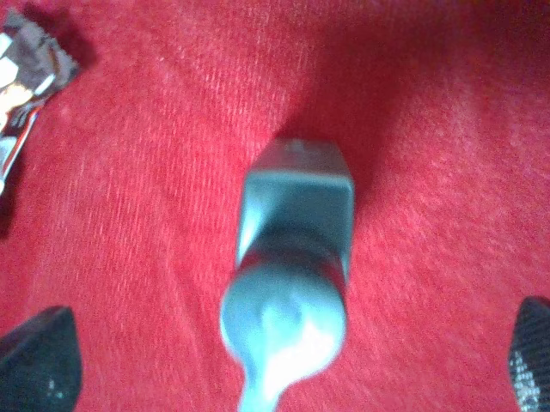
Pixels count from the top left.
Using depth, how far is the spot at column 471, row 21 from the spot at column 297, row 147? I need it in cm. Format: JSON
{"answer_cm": 9.7}
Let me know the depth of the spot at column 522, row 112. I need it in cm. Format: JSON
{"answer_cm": 24.2}
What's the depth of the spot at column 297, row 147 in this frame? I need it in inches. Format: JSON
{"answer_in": 8.6}
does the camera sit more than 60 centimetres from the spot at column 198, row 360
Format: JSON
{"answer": false}
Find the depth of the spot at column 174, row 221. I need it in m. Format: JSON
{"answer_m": 0.266}
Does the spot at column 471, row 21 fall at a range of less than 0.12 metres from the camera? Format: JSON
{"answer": false}
